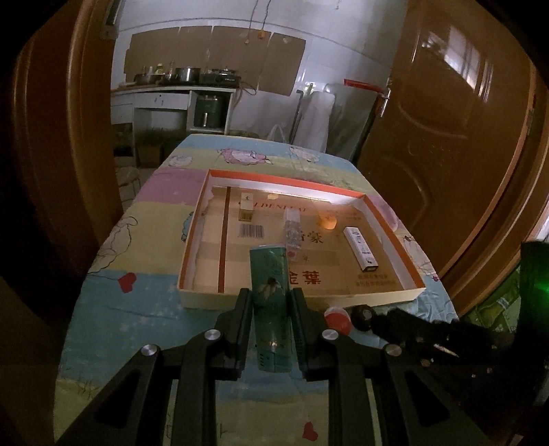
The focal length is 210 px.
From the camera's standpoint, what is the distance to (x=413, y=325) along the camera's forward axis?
0.12 metres

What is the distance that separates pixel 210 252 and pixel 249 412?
17.5cm

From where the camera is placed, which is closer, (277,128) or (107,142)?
(107,142)

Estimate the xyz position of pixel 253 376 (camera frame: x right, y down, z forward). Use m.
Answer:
(-0.016, 0.115, 0.151)

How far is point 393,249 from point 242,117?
1977mm

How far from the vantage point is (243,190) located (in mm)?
349

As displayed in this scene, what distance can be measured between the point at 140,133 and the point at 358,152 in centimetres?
178.5

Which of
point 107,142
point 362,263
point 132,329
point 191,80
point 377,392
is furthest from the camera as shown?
point 191,80

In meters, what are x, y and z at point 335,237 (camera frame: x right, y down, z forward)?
(0.095, -0.003, 0.307)

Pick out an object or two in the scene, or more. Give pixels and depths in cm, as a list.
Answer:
- long green box [271,295]: 11.9 cm
- black cap [364,315]: 20.5 cm
- shallow cardboard tray [193,247]: 22.6 cm

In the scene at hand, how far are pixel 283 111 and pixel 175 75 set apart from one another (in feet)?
3.57

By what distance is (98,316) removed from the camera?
14.3cm

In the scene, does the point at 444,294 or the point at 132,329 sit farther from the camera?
the point at 444,294

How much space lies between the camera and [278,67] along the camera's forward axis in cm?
151.1

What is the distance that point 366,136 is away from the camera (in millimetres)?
1081

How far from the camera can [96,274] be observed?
0.561ft

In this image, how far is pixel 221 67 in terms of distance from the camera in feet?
4.74

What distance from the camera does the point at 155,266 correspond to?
0.674ft
